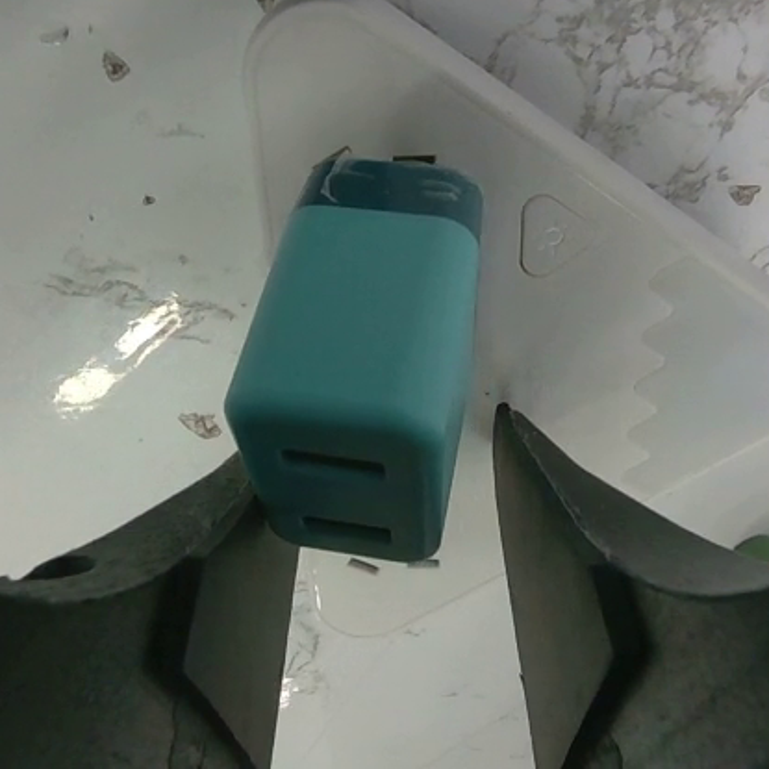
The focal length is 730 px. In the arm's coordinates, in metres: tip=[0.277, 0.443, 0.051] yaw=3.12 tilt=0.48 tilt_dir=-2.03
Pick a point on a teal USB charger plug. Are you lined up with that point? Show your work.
Teal USB charger plug: at (347, 393)
Where the gripper would land: (367, 348)
Gap right in the picture ≈ -0.017 m
Gap up in the picture ≈ 0.040 m (measured parallel to the ground, though from here the point appears below the landing spot)
Picture right, in the arm's axes = (cos(yaw), sin(yaw)) = (cos(3.12), sin(3.12)) = (-1.000, 0.022)
Picture up, in the arm's axes = (-sin(yaw), cos(yaw)) = (-0.022, -1.000)
Move = gap right × picture right + gap up × picture up = -0.017 × (-1.000, 0.022) + 0.040 × (-0.022, -1.000) = (0.016, -0.040) m
New position = tip + move = (0.277, 0.443) + (0.016, -0.040) = (0.293, 0.403) m
Length of the move = √(0.016² + (-0.040)²) = 0.043 m
Lined up (within 0.02 m)? 0.043 ≥ 0.02, so no
